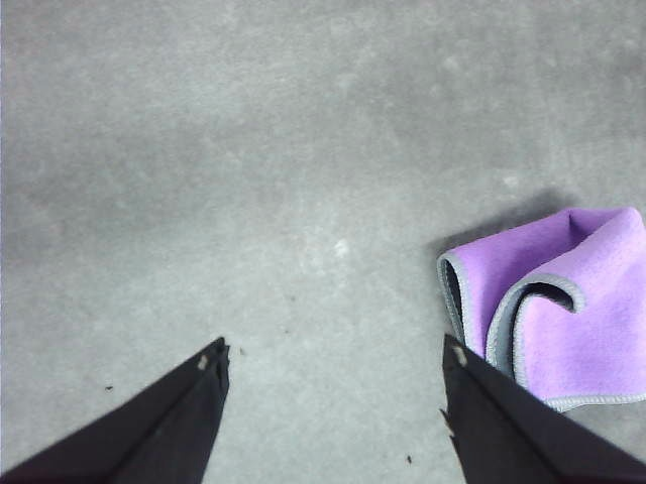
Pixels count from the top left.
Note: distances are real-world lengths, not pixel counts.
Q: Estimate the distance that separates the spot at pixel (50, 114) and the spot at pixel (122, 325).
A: They're about 12.5 centimeters apart.
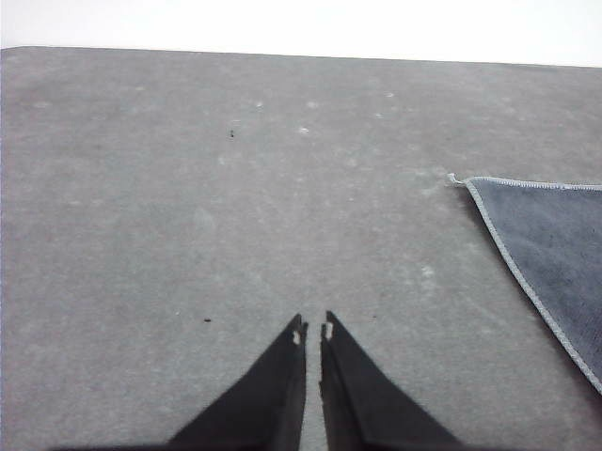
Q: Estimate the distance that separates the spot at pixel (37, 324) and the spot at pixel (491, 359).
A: They're about 26.0 centimeters apart.
